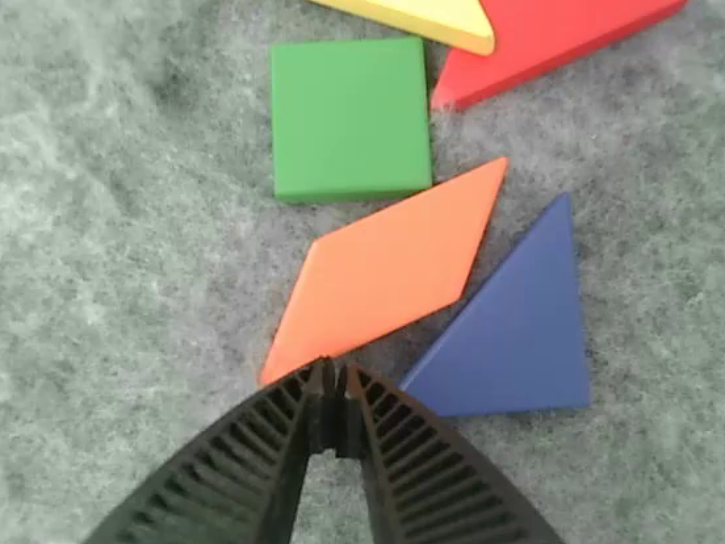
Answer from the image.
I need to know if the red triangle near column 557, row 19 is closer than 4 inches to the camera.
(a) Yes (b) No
(b)
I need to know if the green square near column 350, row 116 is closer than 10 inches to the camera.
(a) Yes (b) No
(a)
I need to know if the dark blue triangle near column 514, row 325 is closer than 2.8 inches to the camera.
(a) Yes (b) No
(b)
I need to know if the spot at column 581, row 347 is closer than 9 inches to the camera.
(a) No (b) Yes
(b)
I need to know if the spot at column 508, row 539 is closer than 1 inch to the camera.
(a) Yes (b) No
(b)
